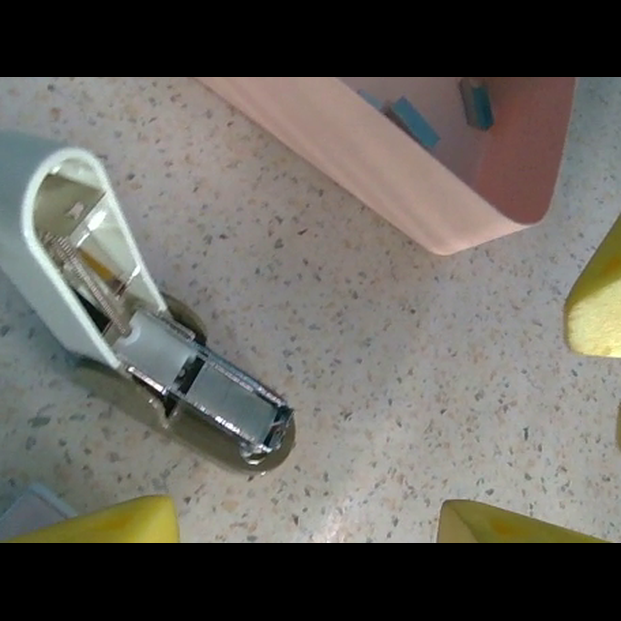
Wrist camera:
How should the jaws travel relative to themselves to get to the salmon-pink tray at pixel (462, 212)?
5.5 centimeters to the right, 2.5 centimeters up, 12.3 centimeters forward
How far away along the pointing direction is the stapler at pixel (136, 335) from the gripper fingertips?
5.3 centimeters
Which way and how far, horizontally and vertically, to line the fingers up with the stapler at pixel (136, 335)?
4.4 centimeters to the left, 1.0 centimeters up
